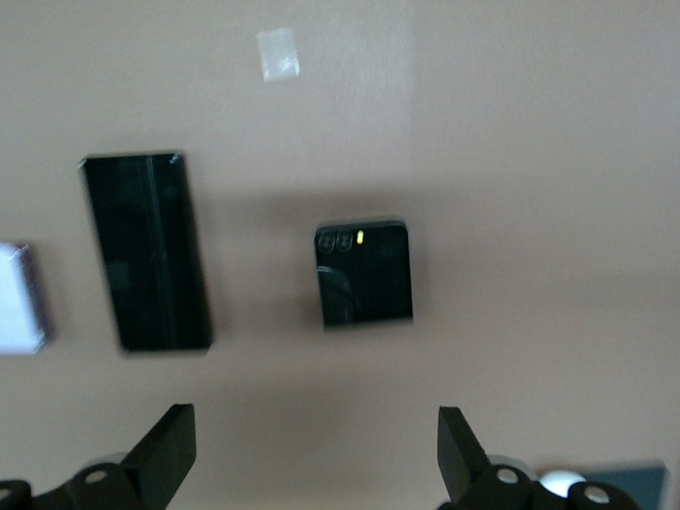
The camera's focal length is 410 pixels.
The white phone sits 29 cm from the gripper's fingertips.
